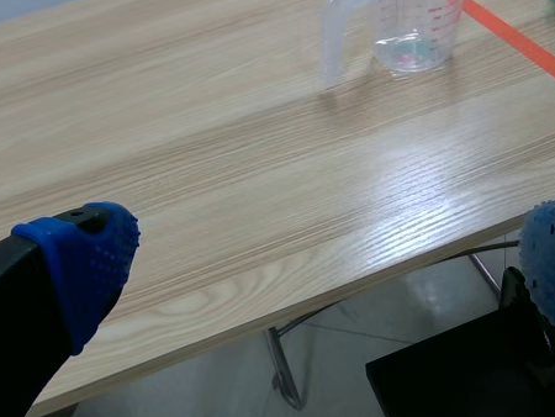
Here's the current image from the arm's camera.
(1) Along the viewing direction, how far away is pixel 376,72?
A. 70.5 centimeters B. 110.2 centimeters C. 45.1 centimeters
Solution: C.
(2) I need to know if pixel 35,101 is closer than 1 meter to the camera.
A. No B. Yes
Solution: B.
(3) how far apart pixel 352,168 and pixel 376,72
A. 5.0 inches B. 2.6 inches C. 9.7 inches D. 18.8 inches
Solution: A.
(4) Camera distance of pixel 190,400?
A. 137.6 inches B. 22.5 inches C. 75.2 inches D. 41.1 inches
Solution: D.
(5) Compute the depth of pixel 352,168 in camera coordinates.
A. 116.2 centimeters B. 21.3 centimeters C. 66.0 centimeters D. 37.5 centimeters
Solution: D.
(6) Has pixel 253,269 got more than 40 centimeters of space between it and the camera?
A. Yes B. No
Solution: B.
